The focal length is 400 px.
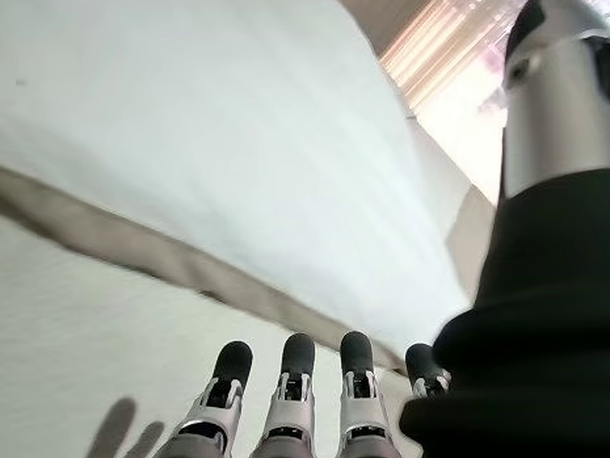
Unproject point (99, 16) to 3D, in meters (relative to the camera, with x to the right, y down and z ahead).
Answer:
(-0.204, -0.211, 0.426)

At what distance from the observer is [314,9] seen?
85.7 cm

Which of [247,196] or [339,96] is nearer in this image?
[247,196]

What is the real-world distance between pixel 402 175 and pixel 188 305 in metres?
0.461

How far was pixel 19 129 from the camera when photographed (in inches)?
12.25

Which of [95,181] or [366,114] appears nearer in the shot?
[95,181]

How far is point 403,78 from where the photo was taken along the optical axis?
322.2cm

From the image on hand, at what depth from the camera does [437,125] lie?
10.534 ft

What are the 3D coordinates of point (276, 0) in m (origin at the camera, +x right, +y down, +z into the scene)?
(-0.052, -0.425, 0.783)

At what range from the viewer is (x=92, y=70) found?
0.376 metres

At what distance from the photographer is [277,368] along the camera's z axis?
1.135 ft

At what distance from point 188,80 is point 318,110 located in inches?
9.12

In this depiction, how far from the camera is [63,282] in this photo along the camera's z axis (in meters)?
0.315

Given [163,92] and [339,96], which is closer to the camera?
[163,92]

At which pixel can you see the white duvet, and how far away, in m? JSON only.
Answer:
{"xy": [148, 112], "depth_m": 0.386}

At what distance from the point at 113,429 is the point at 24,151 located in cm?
21.0

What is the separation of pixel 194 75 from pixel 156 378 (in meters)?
0.327

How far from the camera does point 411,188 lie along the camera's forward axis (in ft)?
2.232
